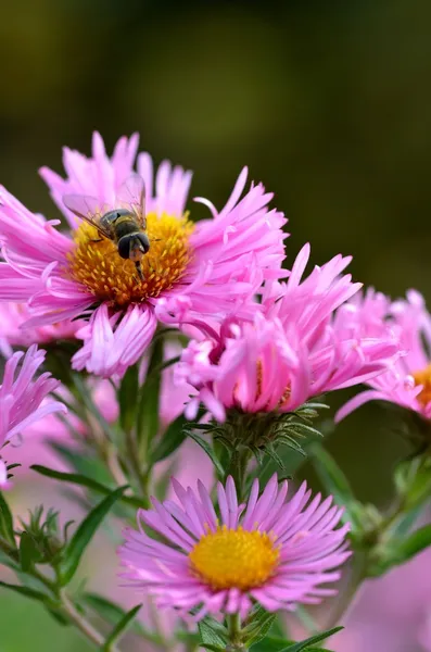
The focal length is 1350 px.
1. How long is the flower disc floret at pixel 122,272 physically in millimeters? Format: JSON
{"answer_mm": 17}
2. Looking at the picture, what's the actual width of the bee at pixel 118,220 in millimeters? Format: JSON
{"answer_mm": 10}
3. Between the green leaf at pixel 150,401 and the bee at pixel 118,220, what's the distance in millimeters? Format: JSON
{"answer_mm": 25}
